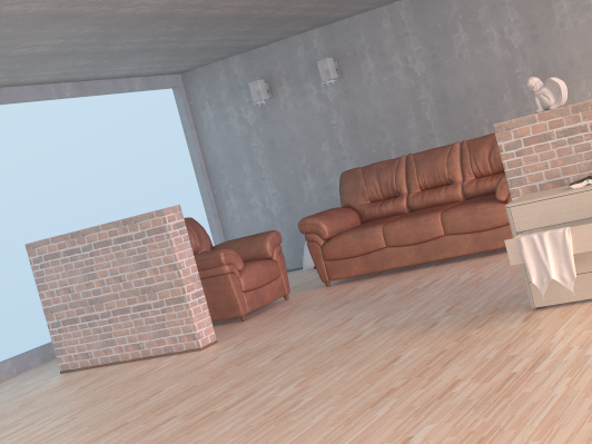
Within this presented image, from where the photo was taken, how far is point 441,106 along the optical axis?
9832mm

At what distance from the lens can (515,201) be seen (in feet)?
17.7

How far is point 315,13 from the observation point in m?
9.34

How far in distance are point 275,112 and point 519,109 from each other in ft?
9.07

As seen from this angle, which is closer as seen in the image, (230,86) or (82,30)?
(82,30)

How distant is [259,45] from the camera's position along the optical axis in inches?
416

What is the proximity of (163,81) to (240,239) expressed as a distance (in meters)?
2.98

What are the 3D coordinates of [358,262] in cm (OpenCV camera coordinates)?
(55, 35, 862)

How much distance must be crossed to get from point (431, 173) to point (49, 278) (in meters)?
3.42

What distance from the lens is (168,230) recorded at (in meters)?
7.18

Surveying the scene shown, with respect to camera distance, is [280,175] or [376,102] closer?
[376,102]

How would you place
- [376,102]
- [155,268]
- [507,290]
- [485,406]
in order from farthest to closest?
[376,102] > [155,268] > [507,290] > [485,406]

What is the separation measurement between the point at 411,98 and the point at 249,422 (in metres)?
5.90

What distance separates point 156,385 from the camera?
631 centimetres

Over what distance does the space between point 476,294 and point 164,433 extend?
2.42 meters

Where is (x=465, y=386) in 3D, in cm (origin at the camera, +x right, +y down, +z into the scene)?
(74, 71, 425)

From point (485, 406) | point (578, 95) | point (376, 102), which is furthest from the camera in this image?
point (376, 102)

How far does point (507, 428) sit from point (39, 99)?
7.02 metres

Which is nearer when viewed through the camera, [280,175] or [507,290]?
[507,290]

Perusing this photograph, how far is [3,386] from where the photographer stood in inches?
319

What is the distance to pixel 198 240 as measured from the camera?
8816 mm

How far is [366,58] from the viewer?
10146 mm

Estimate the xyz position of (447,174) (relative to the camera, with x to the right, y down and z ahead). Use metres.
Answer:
(1.37, -0.43, 8.80)
